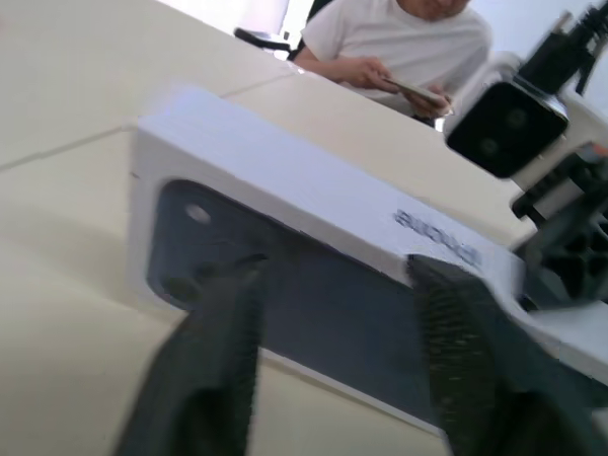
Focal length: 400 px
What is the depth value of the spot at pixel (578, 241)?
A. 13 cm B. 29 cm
A
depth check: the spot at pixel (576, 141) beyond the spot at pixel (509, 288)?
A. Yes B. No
A
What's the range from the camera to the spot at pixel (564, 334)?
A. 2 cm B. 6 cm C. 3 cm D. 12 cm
D
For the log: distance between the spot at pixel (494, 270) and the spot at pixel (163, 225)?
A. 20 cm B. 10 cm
B
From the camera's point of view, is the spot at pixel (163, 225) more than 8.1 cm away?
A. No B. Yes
B
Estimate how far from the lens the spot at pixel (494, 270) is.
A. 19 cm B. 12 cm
B
